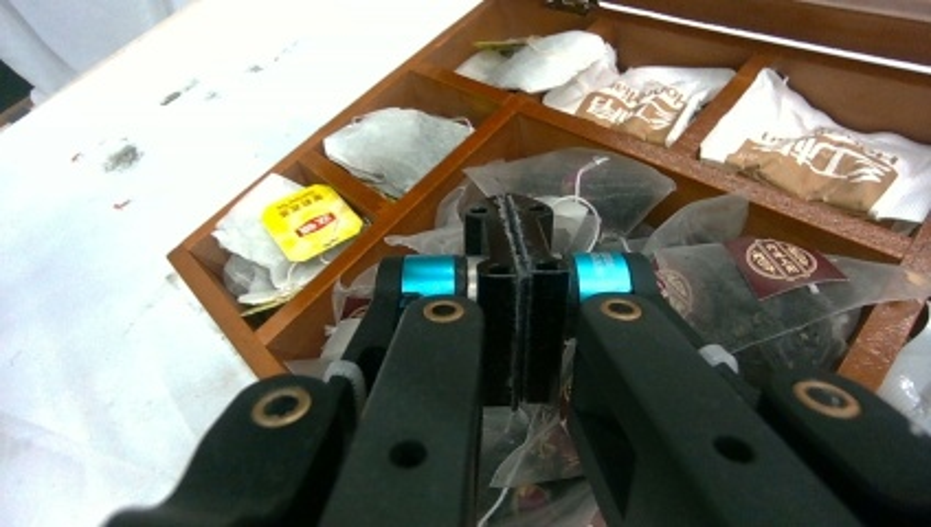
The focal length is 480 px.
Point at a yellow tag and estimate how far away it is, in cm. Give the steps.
Pixel: (308, 220)
Endpoints: (275, 240), (342, 204)
Size in pixels = √((342 - 275)² + (240 - 204)²) = 76 px
Real size ≈ 2.7 cm
Depth = focal length × real size / size in pixels = 480 × 2.7 / 76 = 17.1 cm
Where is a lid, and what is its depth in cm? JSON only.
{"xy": [881, 27], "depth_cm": 13.9}
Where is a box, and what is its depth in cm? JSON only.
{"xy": [870, 93], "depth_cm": 14.7}
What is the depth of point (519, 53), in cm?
19.9
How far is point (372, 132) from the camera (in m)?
0.188
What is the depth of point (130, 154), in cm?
33.2
